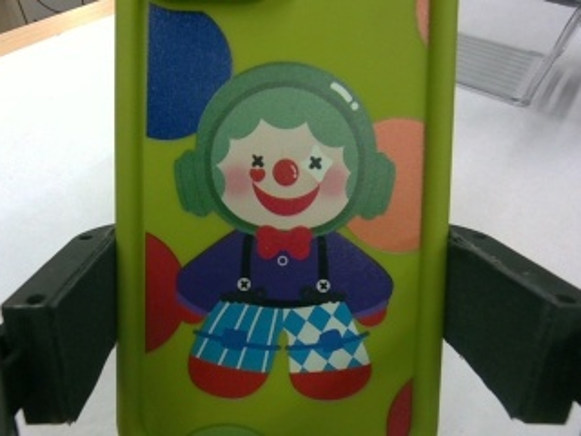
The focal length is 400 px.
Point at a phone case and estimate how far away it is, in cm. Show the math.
Pixel: (284, 95)
Edges: (117, 218), (447, 218)
Size in pixels = 447 - 117 = 330 px
Real size: about 6.9 cm
Distance from the camera = focal length * real size / size in pixels = 400 * 6.9 / 330 = 8.4 cm
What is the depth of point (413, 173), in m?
0.080
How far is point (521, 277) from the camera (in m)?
0.066
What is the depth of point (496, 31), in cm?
35.6
